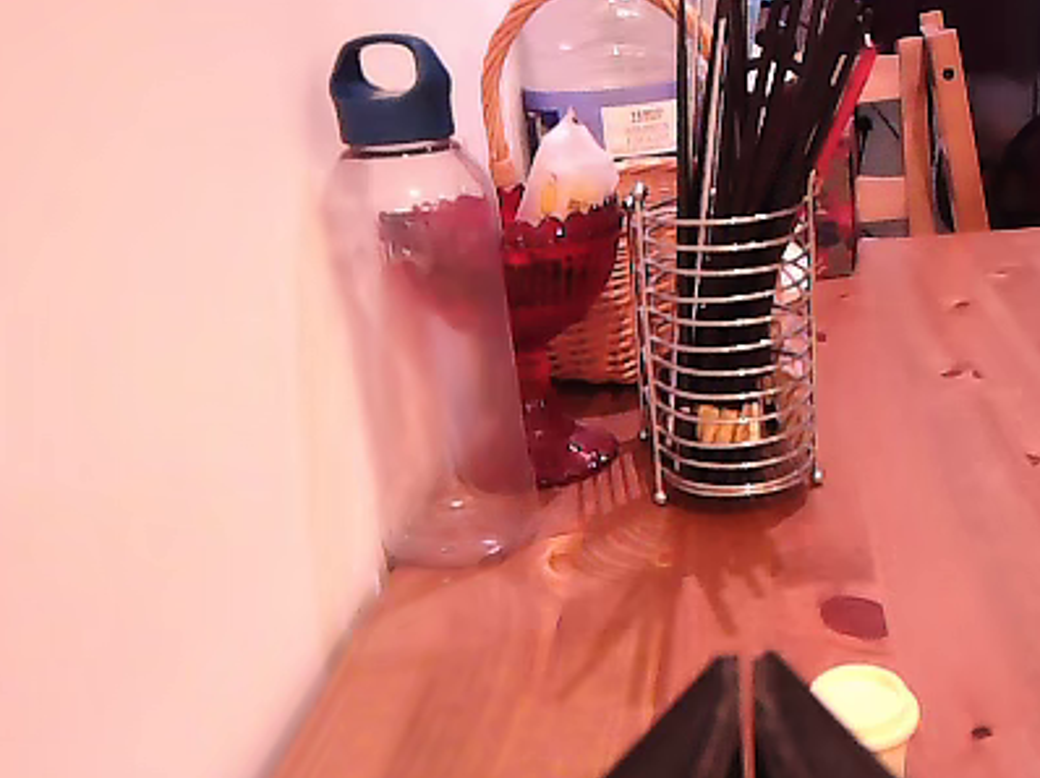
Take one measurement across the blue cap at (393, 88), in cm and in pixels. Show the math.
True size ≈ 5.0 cm
Opposite edges: (330, 93), (450, 85)
Size in the image = √((450 - 330)² + (93 - 85)²) = 120 px
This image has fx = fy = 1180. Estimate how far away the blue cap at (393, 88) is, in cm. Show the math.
Distance = focal length × true size / size in the image = 1180 × 5.0 / 120 = 49.2 cm
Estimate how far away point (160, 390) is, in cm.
39.7
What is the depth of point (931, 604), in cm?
51.1
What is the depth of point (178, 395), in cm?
40.8
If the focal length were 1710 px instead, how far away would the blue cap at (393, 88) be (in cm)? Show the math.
Distance = focal length × true size / size in the image = 1710 × 5.0 / 120 = 71.2 cm
